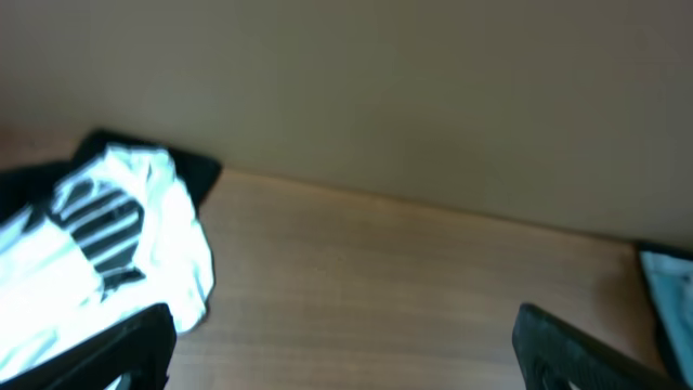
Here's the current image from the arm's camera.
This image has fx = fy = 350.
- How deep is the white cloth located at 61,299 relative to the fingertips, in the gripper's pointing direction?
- 22.6 cm
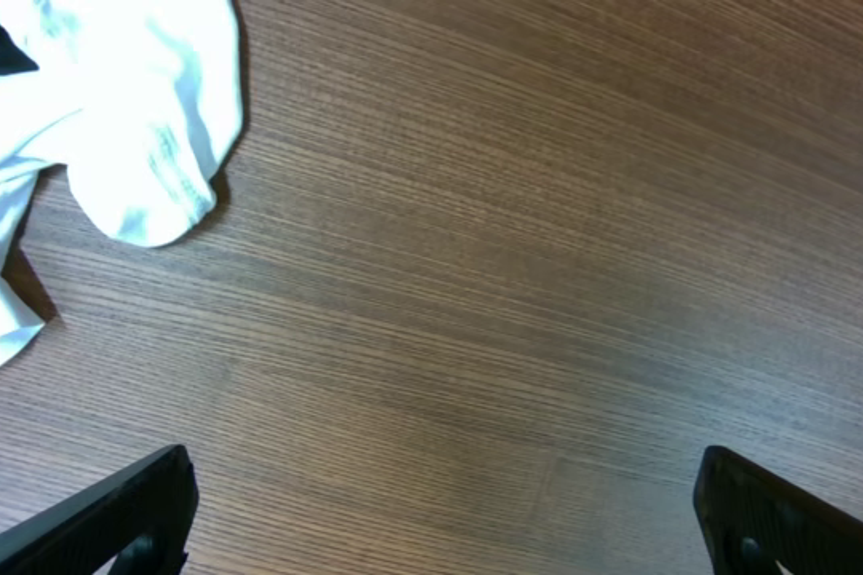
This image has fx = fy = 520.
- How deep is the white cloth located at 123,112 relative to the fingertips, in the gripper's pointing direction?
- 15.0 cm
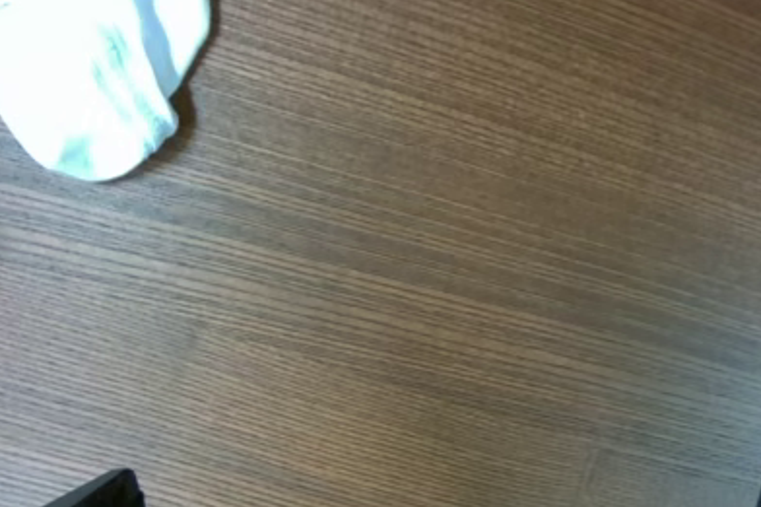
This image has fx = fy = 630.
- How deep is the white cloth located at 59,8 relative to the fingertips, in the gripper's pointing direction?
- 14.9 cm
